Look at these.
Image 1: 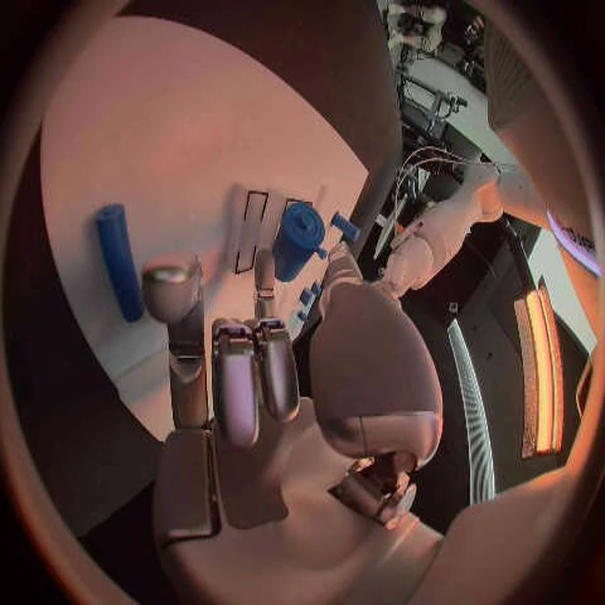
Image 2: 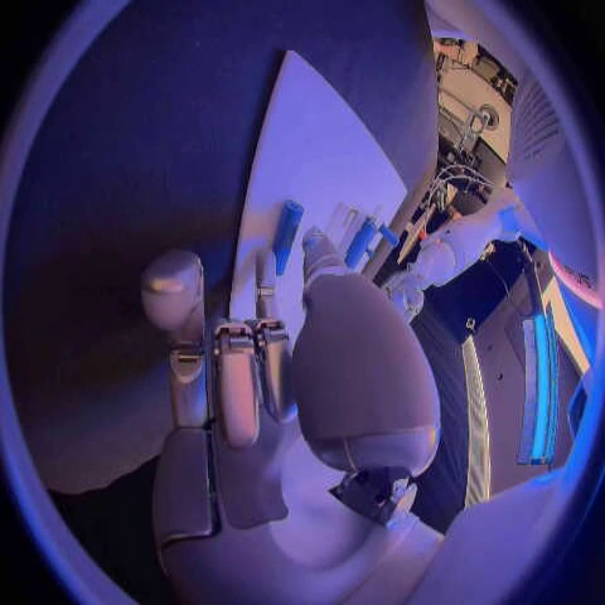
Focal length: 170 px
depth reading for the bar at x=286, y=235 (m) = 0.12
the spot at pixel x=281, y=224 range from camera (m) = 0.12
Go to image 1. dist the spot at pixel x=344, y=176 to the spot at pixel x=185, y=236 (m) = 0.21
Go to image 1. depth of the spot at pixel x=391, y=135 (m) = 0.27
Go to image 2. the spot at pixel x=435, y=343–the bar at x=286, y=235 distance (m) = 2.38
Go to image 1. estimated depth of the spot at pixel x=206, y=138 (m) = 0.06
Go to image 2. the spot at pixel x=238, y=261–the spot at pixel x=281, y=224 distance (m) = 0.04
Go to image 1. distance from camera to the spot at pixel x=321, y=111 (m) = 0.11
